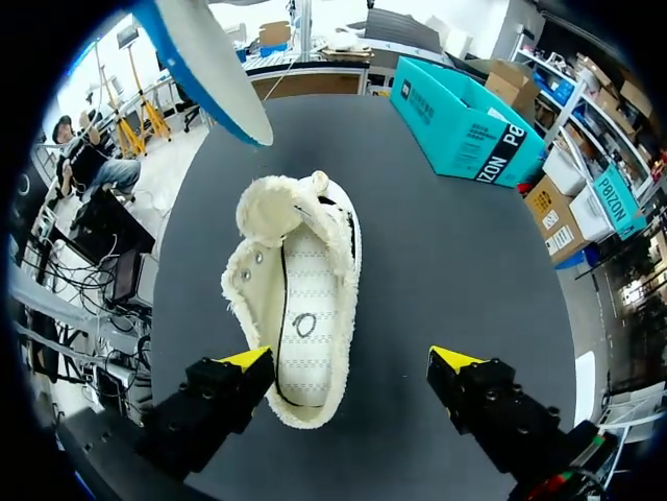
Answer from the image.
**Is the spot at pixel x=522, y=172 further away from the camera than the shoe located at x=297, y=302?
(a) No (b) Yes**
b

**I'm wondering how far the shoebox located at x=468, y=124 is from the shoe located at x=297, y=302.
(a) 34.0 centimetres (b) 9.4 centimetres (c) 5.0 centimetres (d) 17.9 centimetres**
a

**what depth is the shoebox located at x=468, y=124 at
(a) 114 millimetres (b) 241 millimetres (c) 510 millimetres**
b

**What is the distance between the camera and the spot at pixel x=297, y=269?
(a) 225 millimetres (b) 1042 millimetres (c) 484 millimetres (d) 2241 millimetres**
a

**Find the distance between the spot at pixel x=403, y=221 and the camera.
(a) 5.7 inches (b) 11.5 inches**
b

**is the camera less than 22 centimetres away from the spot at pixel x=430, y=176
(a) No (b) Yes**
a

